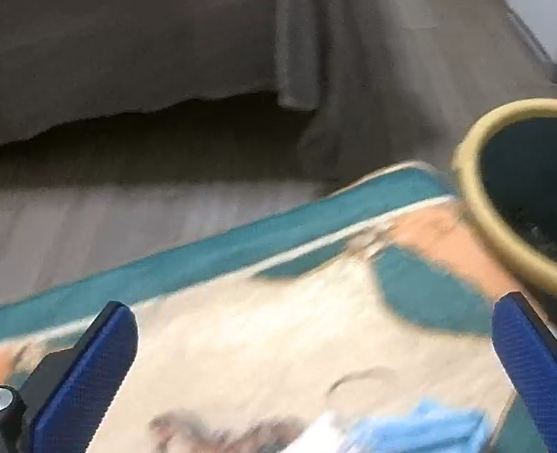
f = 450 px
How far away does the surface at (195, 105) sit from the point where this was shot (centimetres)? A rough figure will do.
Around 97 cm.
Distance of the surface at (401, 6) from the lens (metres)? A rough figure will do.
1.19 m.
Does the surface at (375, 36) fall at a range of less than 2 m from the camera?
yes
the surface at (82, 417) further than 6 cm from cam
yes
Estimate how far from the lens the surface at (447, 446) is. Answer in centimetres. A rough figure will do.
Maybe 24 cm.
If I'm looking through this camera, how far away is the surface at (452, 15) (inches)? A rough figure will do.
Roughly 44 in from the viewpoint.
